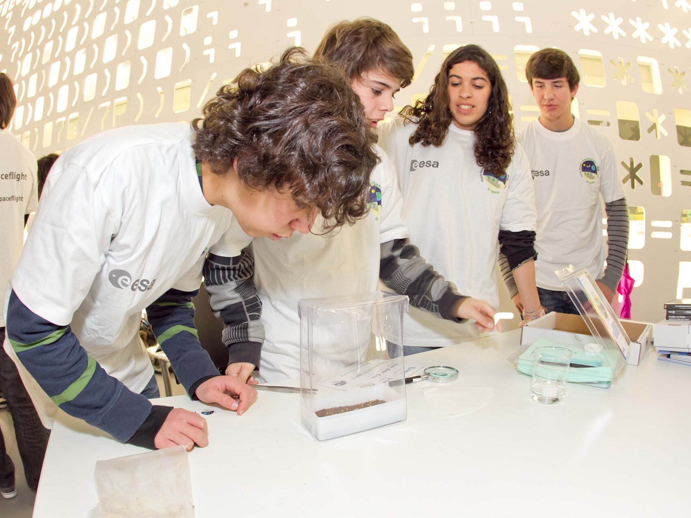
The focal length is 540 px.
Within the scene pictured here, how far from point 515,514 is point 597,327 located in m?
0.58

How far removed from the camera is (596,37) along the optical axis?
8.09ft

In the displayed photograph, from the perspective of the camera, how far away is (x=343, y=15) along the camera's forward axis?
7.80ft

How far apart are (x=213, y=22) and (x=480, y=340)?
195 cm

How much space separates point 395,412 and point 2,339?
1659 mm

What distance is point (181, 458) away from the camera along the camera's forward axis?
2.08 ft

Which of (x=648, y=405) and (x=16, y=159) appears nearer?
(x=648, y=405)

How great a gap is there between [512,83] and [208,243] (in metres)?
1.98

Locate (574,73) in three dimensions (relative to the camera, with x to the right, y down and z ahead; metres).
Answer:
(0.81, -0.66, 1.91)

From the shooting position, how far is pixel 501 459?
697mm

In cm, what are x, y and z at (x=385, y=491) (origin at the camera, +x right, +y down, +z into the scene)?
(5, 27, 62)

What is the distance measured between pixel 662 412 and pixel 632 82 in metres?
2.14

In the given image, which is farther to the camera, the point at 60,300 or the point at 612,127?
the point at 612,127

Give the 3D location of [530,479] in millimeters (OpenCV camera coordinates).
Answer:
(224, 266, 648)

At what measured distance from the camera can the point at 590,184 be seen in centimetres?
195

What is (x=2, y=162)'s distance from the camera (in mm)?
1839

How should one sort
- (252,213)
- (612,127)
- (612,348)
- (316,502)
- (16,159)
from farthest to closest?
(612,127) → (16,159) → (612,348) → (252,213) → (316,502)

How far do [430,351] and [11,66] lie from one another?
3283 millimetres

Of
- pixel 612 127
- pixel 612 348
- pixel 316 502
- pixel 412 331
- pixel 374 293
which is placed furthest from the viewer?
pixel 612 127

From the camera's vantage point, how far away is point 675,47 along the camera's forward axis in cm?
259

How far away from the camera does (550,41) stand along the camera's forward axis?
243 centimetres

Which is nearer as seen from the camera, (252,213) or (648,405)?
(252,213)

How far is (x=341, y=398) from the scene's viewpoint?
0.78m
